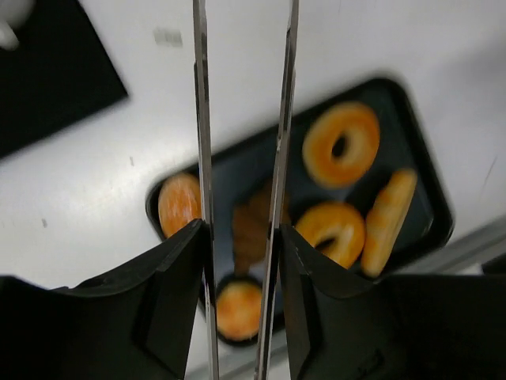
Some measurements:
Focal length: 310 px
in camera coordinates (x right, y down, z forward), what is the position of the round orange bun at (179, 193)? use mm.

(-79, 1, 335)

